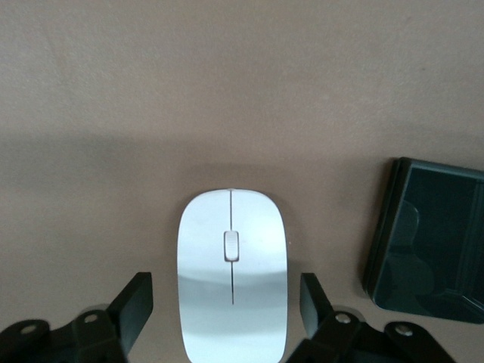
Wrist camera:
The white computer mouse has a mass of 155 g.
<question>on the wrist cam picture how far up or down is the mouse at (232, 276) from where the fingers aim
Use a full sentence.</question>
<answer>The up/down move of the end effector in its own frame that lines it up with the mouse at (232, 276) is 1.7 cm up.</answer>
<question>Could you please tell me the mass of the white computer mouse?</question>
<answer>The white computer mouse has a mass of 155 g.</answer>
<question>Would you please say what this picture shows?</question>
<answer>A white computer mouse lies on a plain beige surface between two black gripper fingers, with a dark, glossy tray-like object at the right edge.</answer>
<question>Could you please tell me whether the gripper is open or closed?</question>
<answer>The gripper is open.</answer>
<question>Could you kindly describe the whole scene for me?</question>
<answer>The view looks down on a plain beige surface with soft shadows across it. A white computer mouse with a scroll wheel sits near the bottom centre, with a black gripper finger on either side. At the right, a dark, glossy object resembling a shallow tray or box is partly out of view.</answer>
